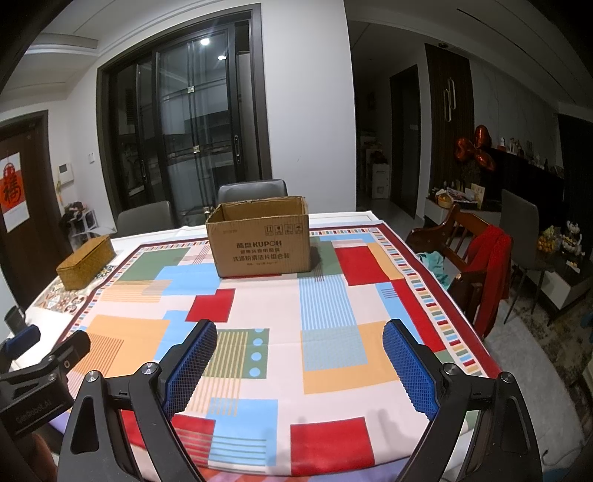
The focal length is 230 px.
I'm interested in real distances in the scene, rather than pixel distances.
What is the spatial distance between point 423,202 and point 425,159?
53.2 cm

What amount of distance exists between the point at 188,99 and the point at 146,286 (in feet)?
5.085

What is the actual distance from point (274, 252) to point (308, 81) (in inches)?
52.43

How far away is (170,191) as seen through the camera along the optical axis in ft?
5.379

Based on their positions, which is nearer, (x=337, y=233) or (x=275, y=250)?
(x=275, y=250)

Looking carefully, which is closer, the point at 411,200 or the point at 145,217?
the point at 145,217

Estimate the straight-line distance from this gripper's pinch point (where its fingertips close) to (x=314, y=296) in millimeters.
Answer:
348

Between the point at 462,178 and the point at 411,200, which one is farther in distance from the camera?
the point at 411,200

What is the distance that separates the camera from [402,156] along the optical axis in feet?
9.687

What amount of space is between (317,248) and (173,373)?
0.603 metres

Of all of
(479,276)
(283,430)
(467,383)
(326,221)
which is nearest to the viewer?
(467,383)

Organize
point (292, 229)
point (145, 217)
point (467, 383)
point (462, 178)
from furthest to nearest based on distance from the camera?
point (462, 178) > point (145, 217) > point (292, 229) > point (467, 383)

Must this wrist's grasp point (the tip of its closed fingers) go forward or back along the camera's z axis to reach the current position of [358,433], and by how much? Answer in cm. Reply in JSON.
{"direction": "forward", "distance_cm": 8.7}

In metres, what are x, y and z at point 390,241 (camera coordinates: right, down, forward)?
(0.280, -0.041, 0.667)

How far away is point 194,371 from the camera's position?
8.0cm

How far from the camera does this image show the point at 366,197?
3.625 m

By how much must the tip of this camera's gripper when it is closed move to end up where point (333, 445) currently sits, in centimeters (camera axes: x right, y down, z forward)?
(4.0, 19.7, 7.7)

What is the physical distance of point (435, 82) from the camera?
1.626 meters

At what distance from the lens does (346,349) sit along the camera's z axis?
1.135 feet

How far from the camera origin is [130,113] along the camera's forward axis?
156.5cm

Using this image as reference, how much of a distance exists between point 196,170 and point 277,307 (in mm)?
1569

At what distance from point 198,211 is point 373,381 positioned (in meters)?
1.840

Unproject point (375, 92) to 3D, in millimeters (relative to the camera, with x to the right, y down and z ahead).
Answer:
(1314, -2803, 3064)

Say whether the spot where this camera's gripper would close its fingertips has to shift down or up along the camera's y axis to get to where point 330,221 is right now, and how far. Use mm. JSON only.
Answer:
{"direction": "up", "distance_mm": 160}

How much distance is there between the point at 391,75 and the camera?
246.1cm

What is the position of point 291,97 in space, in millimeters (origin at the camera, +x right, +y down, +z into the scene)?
(-56, -1037, 1250)

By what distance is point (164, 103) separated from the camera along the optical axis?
1.278 meters
